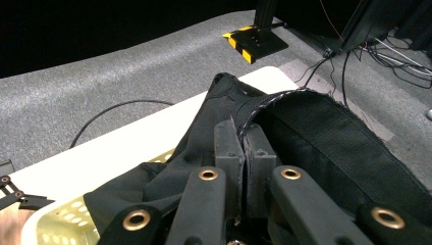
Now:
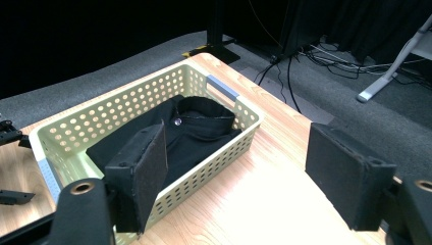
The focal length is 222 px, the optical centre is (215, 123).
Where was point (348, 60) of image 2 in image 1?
[421, 63]
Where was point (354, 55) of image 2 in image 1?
[429, 57]
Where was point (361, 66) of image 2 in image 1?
out of view
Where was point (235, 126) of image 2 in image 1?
hidden
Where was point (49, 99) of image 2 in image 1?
[80, 73]
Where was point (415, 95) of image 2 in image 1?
out of view
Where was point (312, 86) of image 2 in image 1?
[370, 92]
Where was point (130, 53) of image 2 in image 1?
[168, 30]
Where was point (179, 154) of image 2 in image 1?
out of view
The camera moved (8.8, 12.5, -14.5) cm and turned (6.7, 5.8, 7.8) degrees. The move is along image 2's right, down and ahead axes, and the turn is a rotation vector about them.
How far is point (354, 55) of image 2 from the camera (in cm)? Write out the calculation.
Same point in image 1: (429, 57)
Lens distortion: small
Corrected for the turn = (429, 57) rotated by (-6.7, -5.8, -7.8) degrees = (376, 65)
Shift in x = 376 - 354 = 22 px
Pixels from centre = 376 - 215 = 161 px
Depth = (focal length · move right - pixels from centre · move ahead) / shift = (222 · 8.8 - 161 · (-14.5)) / 22 = (1953.6 - (-2334.5)) / 22 = 4288.1 / 22 = 194.9 cm
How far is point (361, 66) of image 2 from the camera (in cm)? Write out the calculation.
Same point in image 1: out of view, so can't triangulate
Estimated depth ≈ 180.7 cm
